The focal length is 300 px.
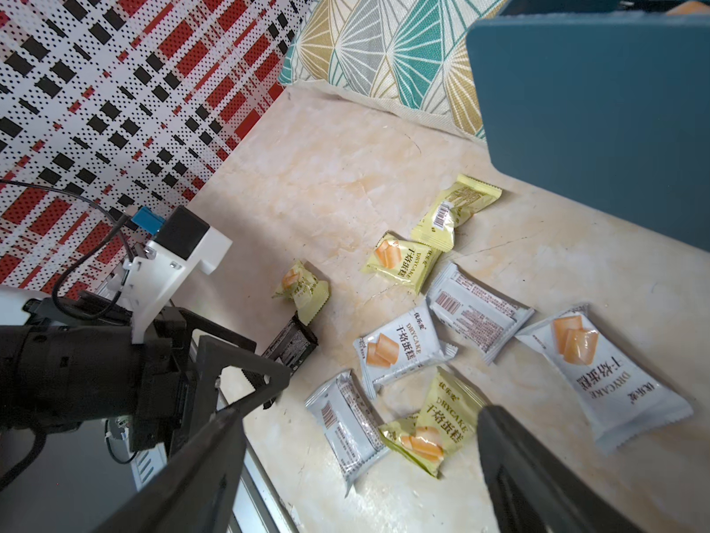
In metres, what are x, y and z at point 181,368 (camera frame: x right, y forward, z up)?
(-0.116, 0.201, -0.064)

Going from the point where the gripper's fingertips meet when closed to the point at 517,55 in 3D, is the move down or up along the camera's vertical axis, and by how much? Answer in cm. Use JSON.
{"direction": "up", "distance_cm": 11.2}

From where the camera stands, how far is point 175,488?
0.212 feet

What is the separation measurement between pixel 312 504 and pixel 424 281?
207 mm

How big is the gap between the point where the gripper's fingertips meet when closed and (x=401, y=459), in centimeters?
18.0

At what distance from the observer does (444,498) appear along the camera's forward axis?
221 mm

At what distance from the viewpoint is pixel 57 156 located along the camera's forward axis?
0.492m

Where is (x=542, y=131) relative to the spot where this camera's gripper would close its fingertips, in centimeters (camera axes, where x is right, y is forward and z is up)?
(6.9, 1.5, 9.7)

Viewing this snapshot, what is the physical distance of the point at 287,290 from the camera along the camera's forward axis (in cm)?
34.4

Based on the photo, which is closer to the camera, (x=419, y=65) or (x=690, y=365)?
(x=690, y=365)

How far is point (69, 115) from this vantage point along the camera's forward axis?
18.99 inches

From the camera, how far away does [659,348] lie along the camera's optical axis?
20.3 cm

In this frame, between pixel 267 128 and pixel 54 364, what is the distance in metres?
0.521

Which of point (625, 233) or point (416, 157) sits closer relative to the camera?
point (625, 233)

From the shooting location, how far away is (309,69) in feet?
1.315

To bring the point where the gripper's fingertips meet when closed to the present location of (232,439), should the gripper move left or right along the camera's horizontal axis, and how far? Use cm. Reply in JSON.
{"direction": "left", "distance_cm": 3.8}

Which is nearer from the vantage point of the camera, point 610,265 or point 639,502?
point 639,502

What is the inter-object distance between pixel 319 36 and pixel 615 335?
41.7 cm

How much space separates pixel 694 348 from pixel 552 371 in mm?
84

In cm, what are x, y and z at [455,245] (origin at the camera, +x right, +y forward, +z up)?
(10.3, 30.4, 2.0)

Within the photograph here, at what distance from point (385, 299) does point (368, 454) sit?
13.2cm

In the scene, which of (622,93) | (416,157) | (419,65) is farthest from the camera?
(416,157)

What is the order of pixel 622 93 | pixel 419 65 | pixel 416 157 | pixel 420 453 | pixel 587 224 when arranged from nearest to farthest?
pixel 622 93
pixel 420 453
pixel 587 224
pixel 419 65
pixel 416 157

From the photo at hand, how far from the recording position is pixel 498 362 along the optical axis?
0.796 feet

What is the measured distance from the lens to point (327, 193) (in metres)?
0.425

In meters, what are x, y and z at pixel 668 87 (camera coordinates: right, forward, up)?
(0.079, 0.074, 0.042)

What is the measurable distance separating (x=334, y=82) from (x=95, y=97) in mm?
424
